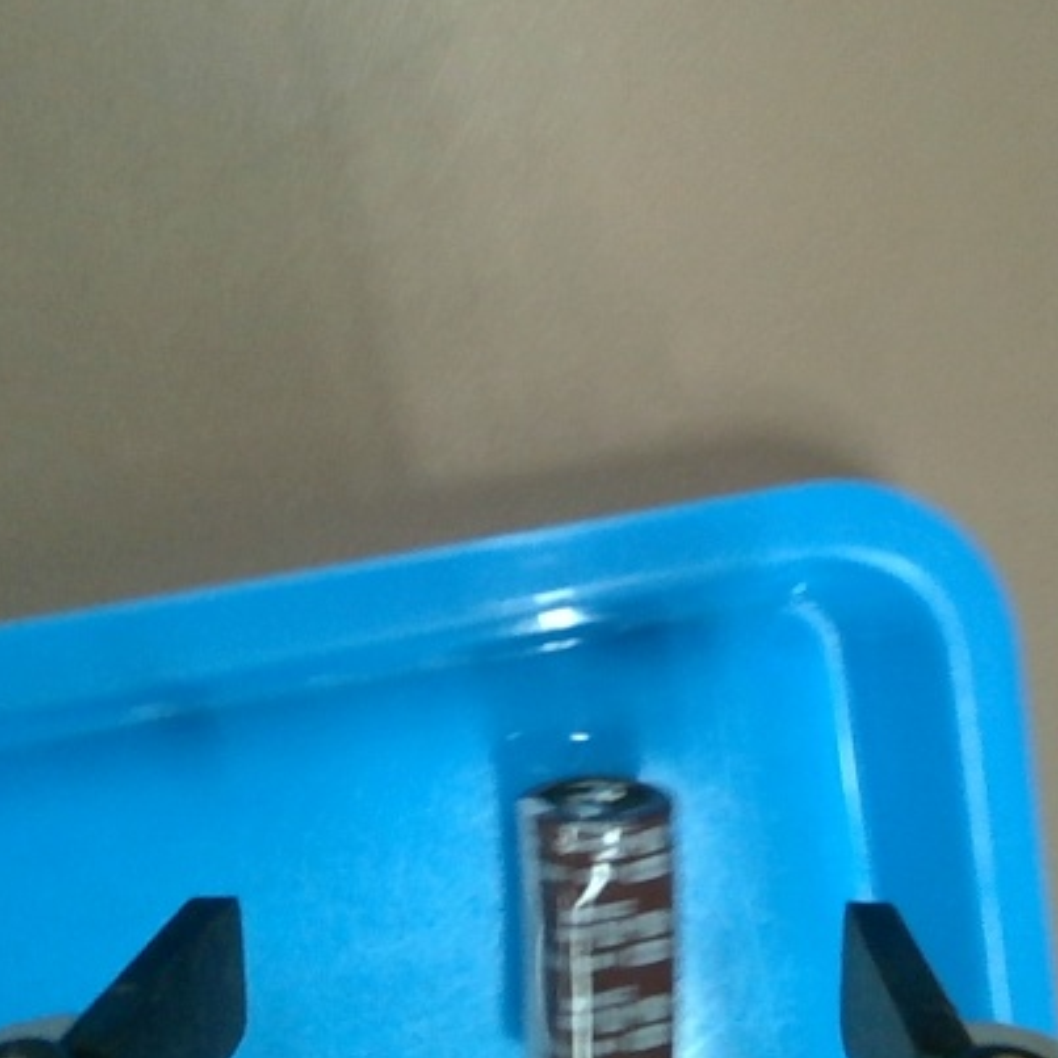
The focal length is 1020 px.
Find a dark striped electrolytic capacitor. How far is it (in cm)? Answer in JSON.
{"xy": [599, 959], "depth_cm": 17.9}
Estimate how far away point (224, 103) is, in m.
0.18
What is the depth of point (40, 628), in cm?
15.5
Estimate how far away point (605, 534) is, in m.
0.17
